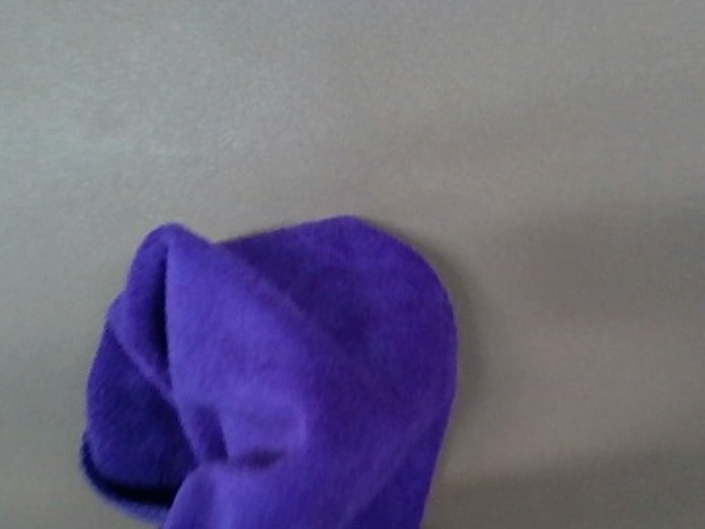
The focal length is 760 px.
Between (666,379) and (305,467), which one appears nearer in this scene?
(305,467)

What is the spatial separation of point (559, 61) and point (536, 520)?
0.427 ft

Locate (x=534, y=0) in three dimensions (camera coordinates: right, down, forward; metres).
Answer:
(0.047, -0.067, 0.199)

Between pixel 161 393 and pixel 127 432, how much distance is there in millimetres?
17

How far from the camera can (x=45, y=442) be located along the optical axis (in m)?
0.24

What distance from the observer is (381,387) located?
0.578 feet

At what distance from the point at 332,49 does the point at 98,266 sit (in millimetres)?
92

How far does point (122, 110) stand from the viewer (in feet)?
0.72

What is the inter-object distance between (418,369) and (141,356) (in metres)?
0.07

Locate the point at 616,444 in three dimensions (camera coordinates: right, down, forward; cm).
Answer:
(7.6, 5.2, 20.9)

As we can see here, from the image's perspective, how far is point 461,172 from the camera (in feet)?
0.68

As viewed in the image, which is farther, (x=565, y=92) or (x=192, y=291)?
(x=565, y=92)

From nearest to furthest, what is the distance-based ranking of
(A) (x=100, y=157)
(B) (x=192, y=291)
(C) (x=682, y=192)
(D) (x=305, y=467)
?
(D) (x=305, y=467)
(B) (x=192, y=291)
(C) (x=682, y=192)
(A) (x=100, y=157)

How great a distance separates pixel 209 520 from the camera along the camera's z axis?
161 mm

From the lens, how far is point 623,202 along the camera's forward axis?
20.1cm

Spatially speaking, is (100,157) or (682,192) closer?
(682,192)

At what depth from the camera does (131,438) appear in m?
0.21

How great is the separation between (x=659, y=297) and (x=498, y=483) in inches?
2.79

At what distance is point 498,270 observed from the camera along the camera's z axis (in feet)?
0.69

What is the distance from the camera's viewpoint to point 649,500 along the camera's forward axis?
0.21m

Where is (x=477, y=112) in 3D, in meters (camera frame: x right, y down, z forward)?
(0.034, -0.040, 0.204)

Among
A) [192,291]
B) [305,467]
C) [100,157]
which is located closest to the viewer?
[305,467]

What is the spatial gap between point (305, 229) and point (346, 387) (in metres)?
0.06
